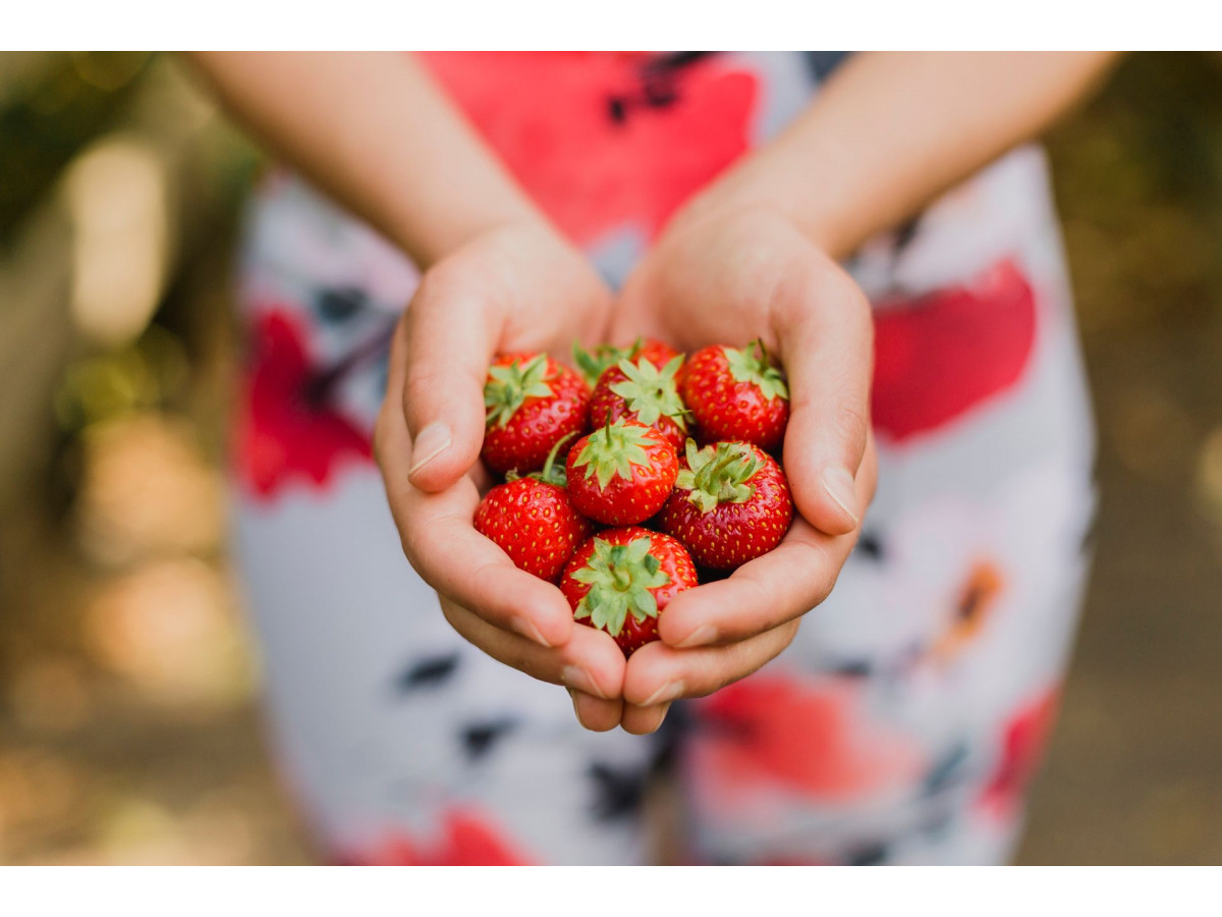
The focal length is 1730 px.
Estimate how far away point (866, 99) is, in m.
0.615
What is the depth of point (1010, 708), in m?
0.664
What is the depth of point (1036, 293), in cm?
64.3
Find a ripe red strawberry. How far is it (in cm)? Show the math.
Location: (534, 520)
Opposite edges: (512, 472), (558, 577)
Span in the image = sqrt((558 - 512)^2 + (577 - 472)^2) = 115 px
Real span: about 3.5 cm
Depth = focal length * real span / span in the image = 1730 * 3.5 / 115 = 52.7 cm
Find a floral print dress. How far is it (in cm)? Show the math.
Location: (856, 670)
Opposite edges: (239, 518), (1082, 524)
Span in the image = sqrt((1082 - 239)^2 + (524 - 518)^2) = 843 px
Real span: about 31.4 cm
Depth = focal length * real span / span in the image = 1730 * 31.4 / 843 = 64.4 cm
